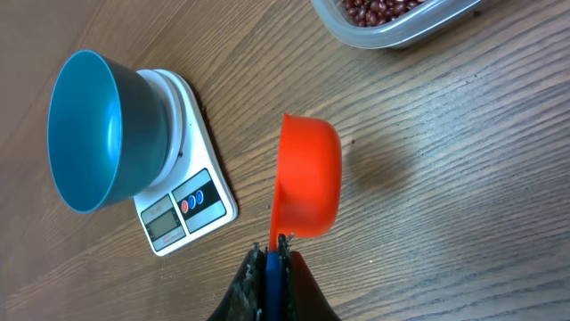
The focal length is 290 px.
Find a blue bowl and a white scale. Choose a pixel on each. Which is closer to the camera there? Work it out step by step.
Blue bowl: at (108, 125), depth ≈ 36.9 cm
White scale: at (187, 205), depth ≈ 33.1 cm
Depths: 33.1 < 36.9
Closer: white scale
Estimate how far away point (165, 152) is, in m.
0.31
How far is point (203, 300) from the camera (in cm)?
34.3
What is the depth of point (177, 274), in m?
0.37
